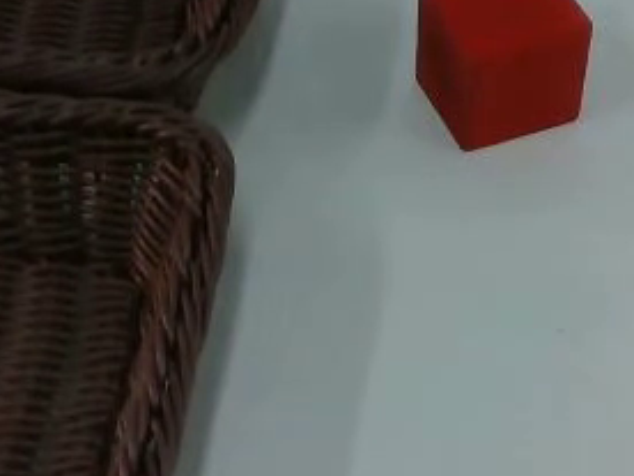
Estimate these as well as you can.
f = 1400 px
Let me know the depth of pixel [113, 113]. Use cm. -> 47.0 cm.
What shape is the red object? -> The red object is shaped like a cube.
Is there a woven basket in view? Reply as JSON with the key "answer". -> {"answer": "yes"}
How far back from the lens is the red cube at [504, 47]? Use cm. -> 51.5 cm.
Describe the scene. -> Two dark brown woven baskets sit along the left side of a pale, smooth surface. A bright red block rests near the top right. The rest of the surface is mostly empty, with soft shadows beside the baskets.
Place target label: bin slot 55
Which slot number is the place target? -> The place target is slot 55.
